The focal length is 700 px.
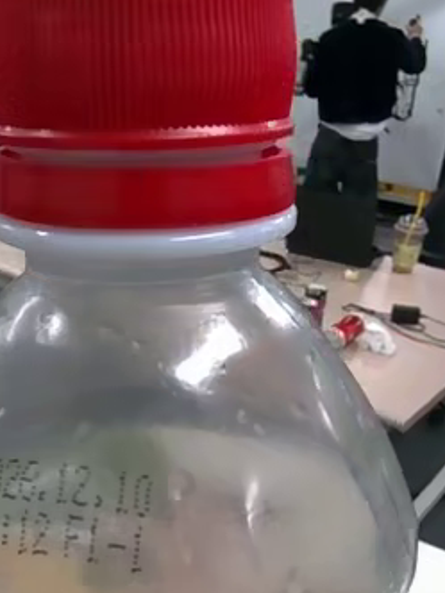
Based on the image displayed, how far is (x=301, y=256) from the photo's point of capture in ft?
7.567

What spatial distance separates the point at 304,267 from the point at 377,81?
2640mm

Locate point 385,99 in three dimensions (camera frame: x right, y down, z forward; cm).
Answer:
(97.4, -117.8, 452.1)

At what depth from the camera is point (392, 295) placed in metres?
2.041

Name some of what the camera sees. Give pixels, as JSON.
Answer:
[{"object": "red cap", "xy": [138, 84]}, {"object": "bottle", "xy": [152, 567]}]

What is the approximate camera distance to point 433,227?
9.671 ft

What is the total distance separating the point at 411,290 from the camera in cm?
209.5

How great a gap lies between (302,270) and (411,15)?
450.8 cm

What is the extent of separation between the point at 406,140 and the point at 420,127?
145 millimetres

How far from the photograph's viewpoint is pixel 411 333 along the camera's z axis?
177.4 centimetres

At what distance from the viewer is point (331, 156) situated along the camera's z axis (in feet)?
14.826

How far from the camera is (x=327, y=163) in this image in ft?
14.840

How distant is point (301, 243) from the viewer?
2300mm

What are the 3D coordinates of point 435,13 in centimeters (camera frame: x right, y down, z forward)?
(162.9, -216.4, 587.6)
